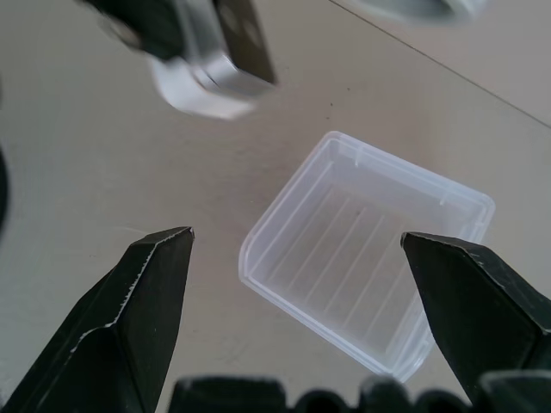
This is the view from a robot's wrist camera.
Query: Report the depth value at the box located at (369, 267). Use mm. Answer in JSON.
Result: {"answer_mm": 238}
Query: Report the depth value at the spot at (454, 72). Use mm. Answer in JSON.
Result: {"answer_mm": 307}
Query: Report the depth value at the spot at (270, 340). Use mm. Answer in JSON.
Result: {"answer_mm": 220}
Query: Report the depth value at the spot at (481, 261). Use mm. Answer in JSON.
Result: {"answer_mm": 72}
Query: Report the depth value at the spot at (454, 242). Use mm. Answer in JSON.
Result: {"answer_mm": 85}
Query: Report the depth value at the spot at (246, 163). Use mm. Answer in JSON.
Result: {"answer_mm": 287}
